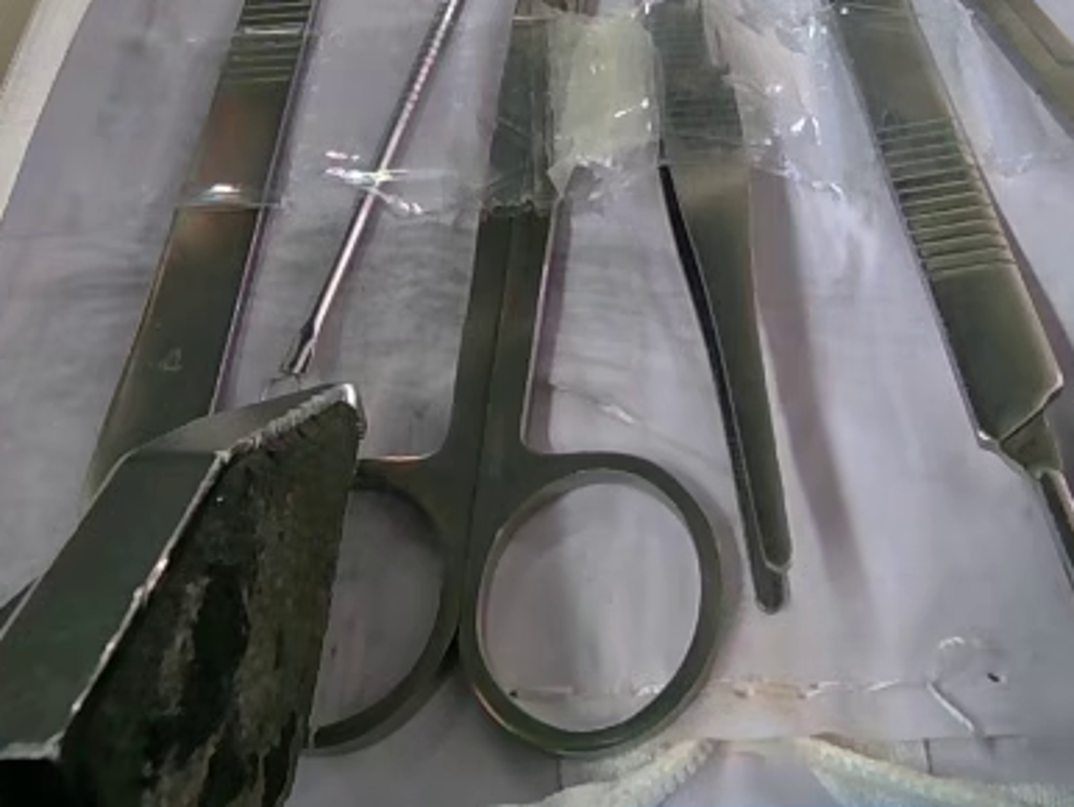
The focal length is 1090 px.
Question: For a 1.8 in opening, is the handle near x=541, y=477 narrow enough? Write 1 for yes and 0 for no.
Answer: 1

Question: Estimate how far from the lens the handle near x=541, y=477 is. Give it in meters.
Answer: Around 0.100 m.

